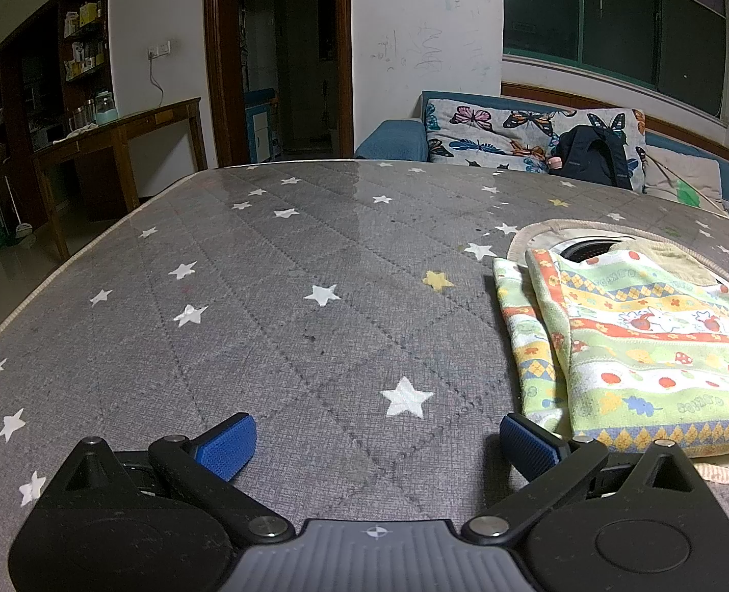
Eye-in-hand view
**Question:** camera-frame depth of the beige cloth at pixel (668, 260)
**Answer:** The depth is 0.224 m.

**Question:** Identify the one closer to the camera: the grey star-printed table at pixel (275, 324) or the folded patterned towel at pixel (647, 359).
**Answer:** The folded patterned towel, it seems.

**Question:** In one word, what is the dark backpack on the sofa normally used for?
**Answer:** Carrying

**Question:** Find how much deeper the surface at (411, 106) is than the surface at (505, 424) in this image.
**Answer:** 1.604 m, approximately.

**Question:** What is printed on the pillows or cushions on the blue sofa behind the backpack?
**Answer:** Colourful butterflies

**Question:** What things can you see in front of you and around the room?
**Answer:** A grey quilted cover, a folded colourful cloth, a blue sofa with cushions, a dark backpack, a wooden table, shelves and a window.

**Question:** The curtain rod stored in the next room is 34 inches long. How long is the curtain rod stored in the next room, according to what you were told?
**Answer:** 34 inches

